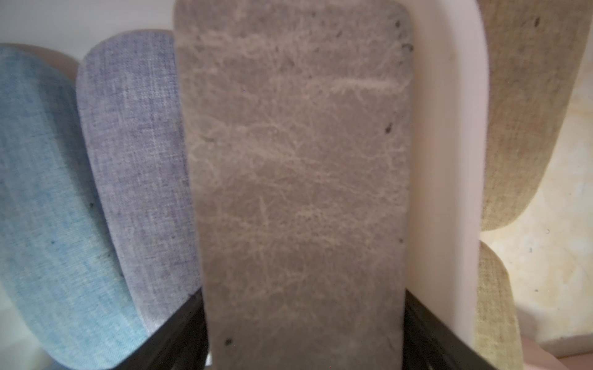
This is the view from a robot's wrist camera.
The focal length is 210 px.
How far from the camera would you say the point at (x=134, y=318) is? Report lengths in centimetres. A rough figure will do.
Approx. 11 cm.
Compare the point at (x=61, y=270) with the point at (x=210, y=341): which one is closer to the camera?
The point at (x=210, y=341).
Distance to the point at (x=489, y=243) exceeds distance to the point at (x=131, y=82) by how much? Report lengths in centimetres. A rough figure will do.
Approx. 5 cm.
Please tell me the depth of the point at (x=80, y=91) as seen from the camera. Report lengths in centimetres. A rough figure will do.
Approx. 9 cm.
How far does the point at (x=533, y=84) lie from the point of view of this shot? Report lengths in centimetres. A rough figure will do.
Approx. 9 cm.
